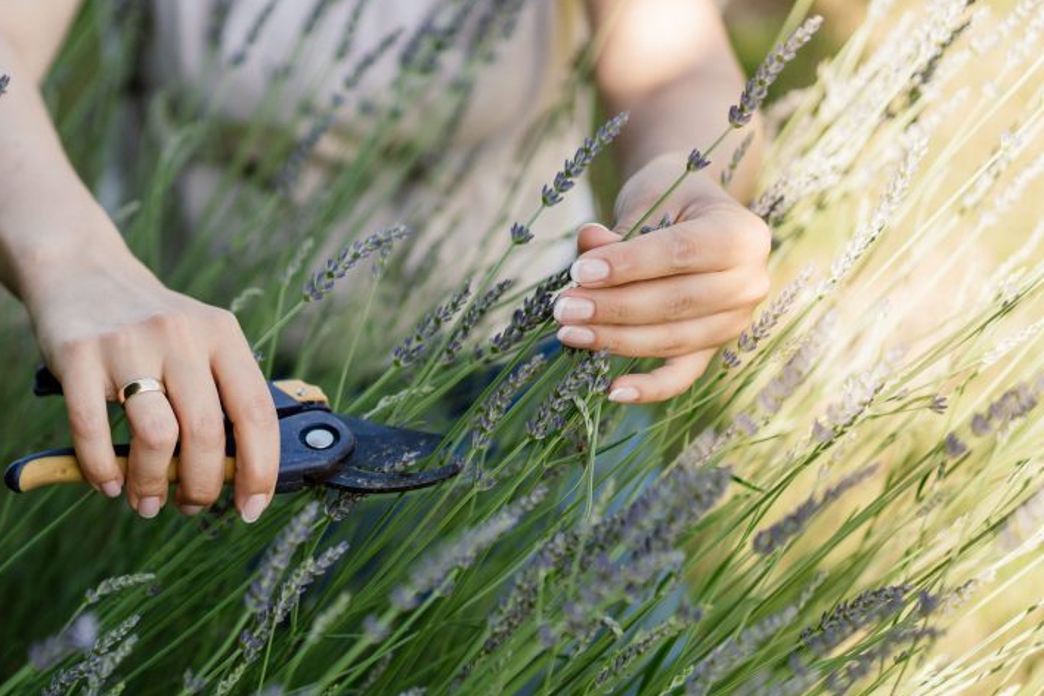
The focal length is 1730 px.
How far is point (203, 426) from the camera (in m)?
0.741
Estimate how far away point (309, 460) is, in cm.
75.7
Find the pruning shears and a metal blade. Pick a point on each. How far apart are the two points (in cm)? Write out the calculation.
Pruning shears: at (303, 451), depth ≈ 76.4 cm
Metal blade: at (387, 458), depth ≈ 77.3 cm
Offset across the image ≈ 3.8 cm
Depth offset = 77.3 − 76.4 = 0.9 cm
Distance = √(offset across the image² + depth offset²) = √(3.8² + 0.9²) = 3.9 cm
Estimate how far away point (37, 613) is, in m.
1.059
